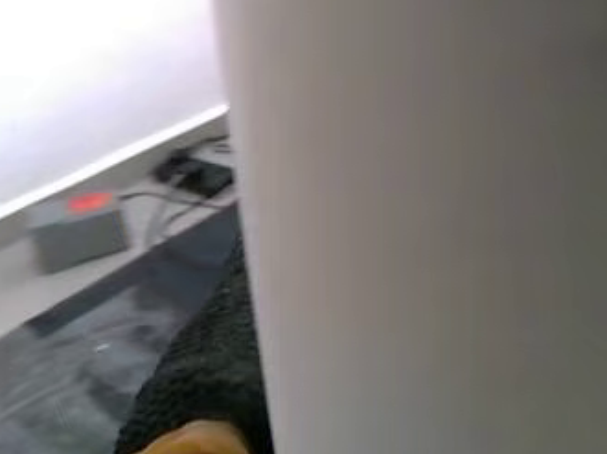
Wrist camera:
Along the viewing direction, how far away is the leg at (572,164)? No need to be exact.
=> Approx. 5 centimetres
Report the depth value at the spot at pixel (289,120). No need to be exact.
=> Approx. 6 centimetres
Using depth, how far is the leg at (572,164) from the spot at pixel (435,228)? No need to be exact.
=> Approx. 1 centimetre
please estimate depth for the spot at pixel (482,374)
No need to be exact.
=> Approx. 6 centimetres
